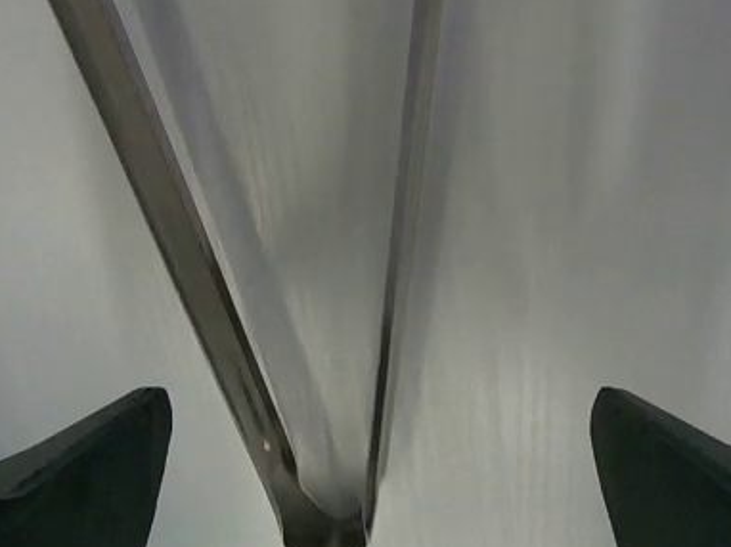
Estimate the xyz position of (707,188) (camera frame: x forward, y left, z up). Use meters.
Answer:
(0.162, -0.074, 0.019)

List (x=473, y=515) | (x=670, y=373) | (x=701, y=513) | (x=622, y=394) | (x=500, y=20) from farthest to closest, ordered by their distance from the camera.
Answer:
(x=473, y=515)
(x=670, y=373)
(x=500, y=20)
(x=622, y=394)
(x=701, y=513)

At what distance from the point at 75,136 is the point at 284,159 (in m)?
0.050

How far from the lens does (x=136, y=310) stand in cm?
19.2

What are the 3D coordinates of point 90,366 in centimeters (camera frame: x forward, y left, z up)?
(20.0, 7.3, -2.5)

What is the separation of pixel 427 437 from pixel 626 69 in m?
0.100

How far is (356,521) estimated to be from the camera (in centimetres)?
20.6

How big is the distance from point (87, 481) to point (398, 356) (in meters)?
0.092

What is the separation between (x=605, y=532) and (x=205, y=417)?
112mm

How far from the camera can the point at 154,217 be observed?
0.182m

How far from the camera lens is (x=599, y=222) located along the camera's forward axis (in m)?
0.168

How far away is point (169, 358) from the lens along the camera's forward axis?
0.196 meters

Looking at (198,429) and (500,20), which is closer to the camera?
(500,20)

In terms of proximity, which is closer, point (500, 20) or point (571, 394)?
point (500, 20)

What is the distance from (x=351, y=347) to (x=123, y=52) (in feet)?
0.282

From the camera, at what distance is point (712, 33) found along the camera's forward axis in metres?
0.151

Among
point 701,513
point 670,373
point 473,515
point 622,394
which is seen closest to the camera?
point 701,513

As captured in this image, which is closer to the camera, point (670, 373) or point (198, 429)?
point (670, 373)

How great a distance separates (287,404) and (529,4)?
0.112 meters

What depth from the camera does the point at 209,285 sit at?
7.34 inches

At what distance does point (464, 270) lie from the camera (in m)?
0.176

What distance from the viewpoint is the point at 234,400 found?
19.7cm

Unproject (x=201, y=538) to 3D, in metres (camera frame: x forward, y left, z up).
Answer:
(0.216, 0.048, -0.077)
